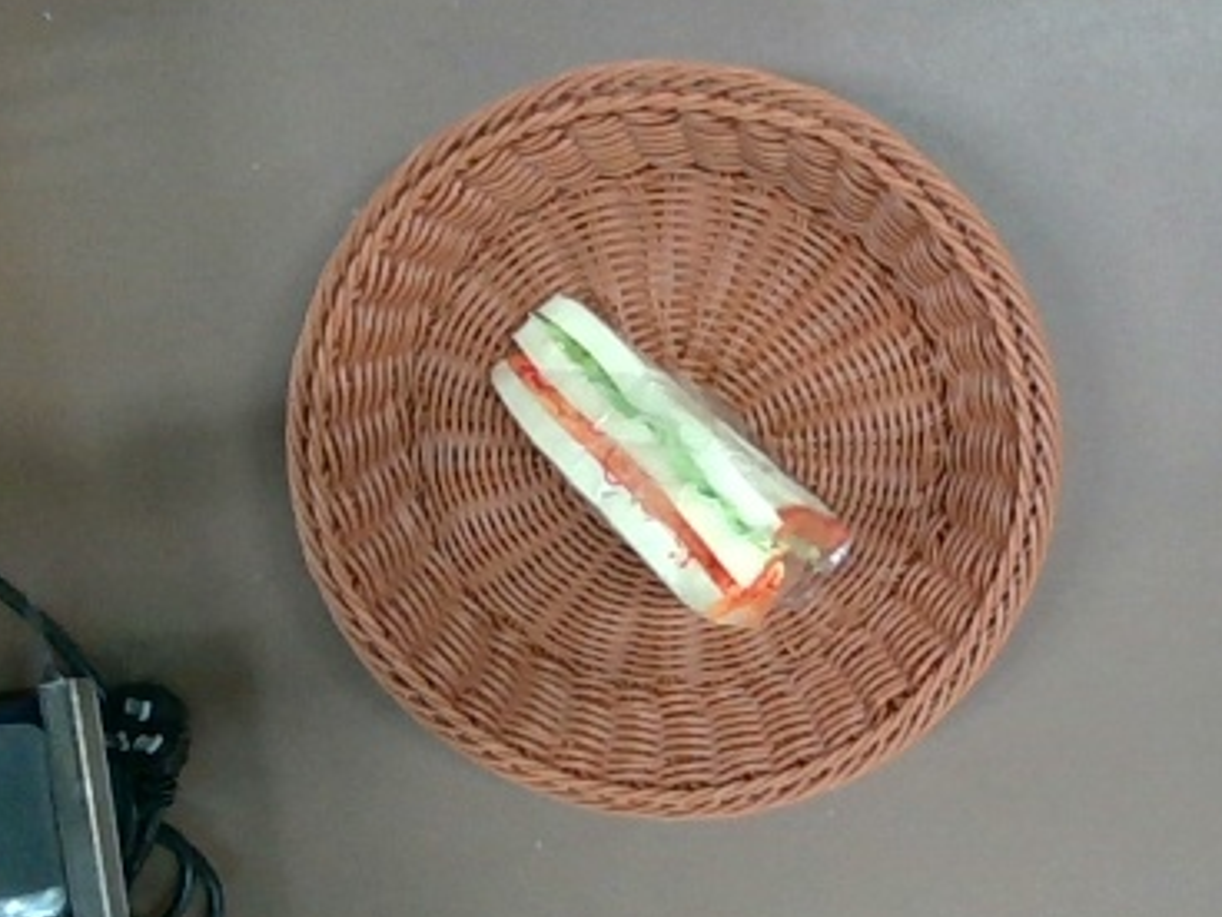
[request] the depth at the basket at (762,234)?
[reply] 50.7 cm
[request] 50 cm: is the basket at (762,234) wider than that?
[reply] no
